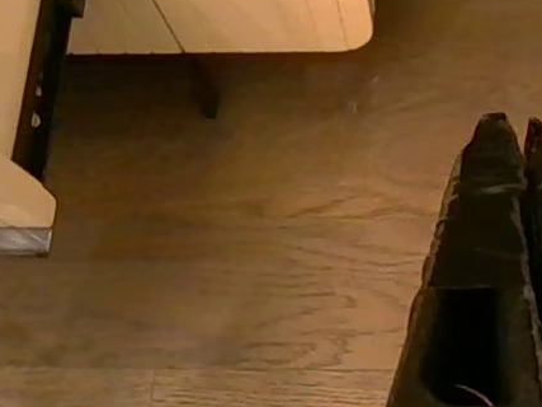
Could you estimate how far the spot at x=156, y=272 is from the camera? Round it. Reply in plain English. Somewhere near 63cm.
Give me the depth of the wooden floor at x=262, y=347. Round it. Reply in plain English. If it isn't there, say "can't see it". The camera is 59cm from the wooden floor at x=262, y=347.
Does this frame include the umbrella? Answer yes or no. No.
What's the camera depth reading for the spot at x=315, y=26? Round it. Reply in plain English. Around 53cm.
